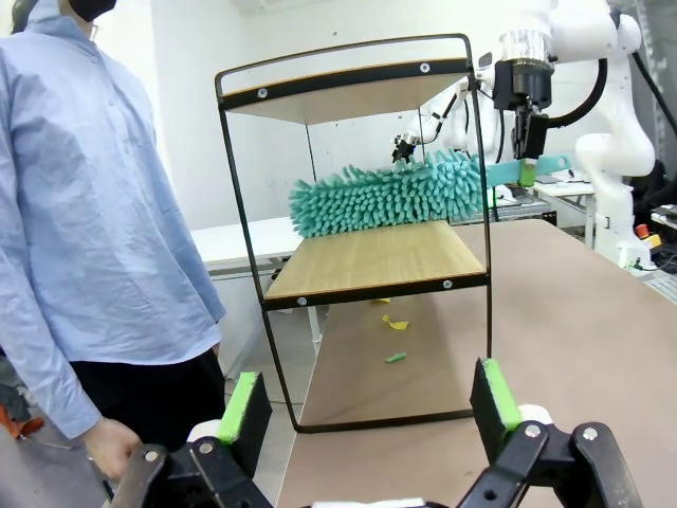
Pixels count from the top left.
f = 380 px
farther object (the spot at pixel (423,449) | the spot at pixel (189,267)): The spot at pixel (189,267)
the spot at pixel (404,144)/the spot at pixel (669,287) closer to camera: The spot at pixel (669,287)
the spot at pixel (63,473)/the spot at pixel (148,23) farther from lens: The spot at pixel (148,23)
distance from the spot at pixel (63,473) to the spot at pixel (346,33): 3.9 m
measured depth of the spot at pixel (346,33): 3.2 m
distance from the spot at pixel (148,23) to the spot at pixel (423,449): 2.2 m
